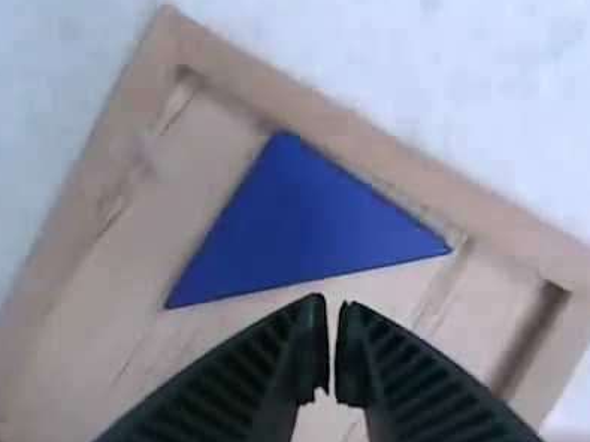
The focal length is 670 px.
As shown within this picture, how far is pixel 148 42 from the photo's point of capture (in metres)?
0.156

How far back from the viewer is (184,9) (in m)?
0.155

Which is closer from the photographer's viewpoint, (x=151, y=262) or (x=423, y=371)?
(x=423, y=371)

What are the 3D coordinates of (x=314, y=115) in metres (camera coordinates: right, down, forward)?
(0.004, -0.024, 0.154)

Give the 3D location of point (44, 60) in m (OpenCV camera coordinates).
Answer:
(-0.057, -0.037, 0.160)

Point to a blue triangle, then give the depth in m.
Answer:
(296, 230), 0.157 m

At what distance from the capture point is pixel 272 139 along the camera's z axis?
156 millimetres

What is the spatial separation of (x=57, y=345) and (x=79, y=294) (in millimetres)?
13

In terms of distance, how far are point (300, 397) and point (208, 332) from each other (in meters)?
0.051

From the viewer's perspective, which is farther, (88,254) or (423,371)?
(88,254)

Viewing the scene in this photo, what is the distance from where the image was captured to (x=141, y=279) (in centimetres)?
16.2

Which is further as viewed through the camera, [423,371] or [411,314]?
[411,314]

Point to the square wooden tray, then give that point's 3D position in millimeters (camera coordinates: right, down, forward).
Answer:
[96,314], at (-46, 22, 165)

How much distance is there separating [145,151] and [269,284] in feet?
0.135

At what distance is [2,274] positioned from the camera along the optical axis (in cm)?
16.8

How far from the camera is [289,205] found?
15.7 centimetres

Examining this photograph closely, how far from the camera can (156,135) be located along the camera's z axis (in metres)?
0.156

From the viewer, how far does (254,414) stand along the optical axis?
98 millimetres
